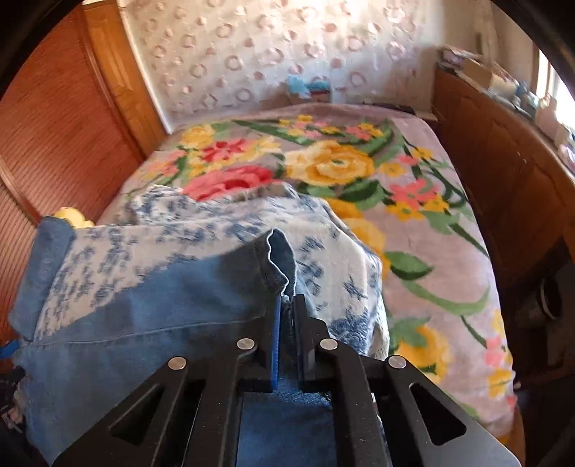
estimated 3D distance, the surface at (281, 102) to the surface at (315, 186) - 137 cm
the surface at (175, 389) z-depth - 6 cm
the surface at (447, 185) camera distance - 62 cm
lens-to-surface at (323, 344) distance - 8 cm
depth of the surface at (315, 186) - 70 cm
